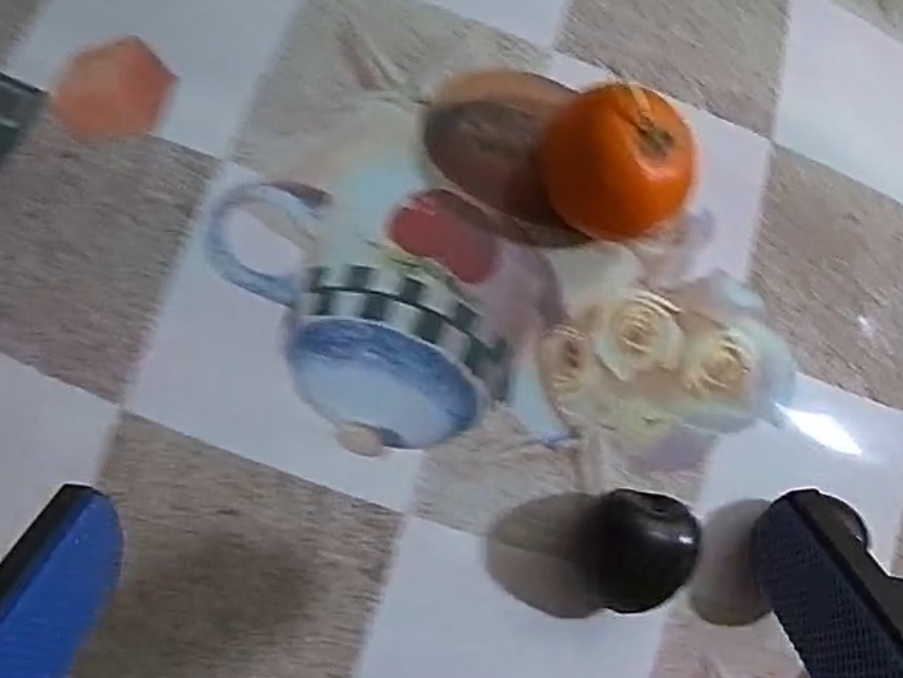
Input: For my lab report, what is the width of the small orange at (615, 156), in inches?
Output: 1.4
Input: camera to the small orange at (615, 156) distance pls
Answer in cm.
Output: 16.3
